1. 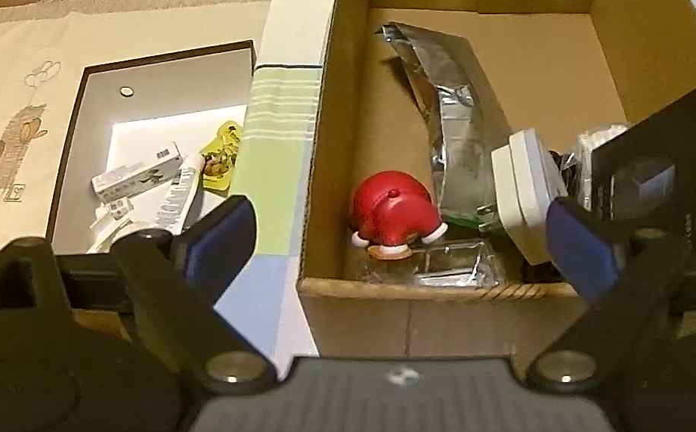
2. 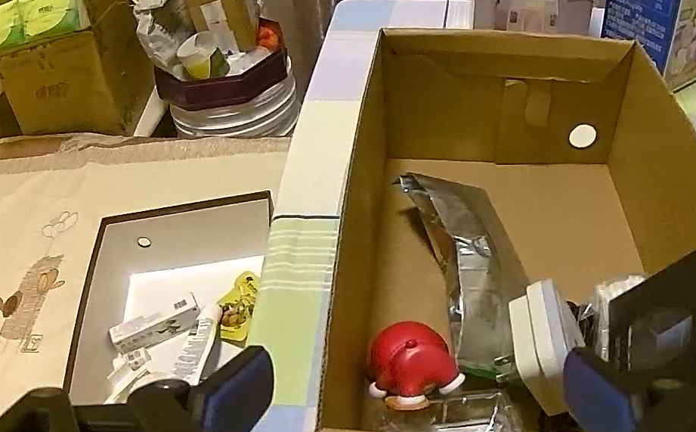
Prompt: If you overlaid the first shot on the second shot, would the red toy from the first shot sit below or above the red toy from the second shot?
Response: above

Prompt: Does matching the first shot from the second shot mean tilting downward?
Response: yes

